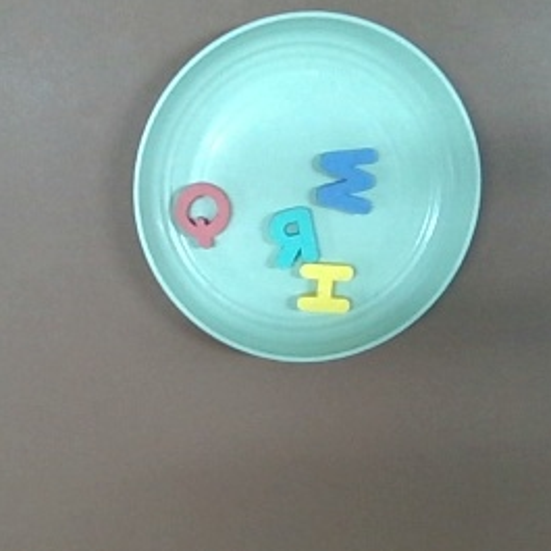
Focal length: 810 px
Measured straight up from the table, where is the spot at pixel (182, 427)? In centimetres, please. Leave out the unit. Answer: 0.0
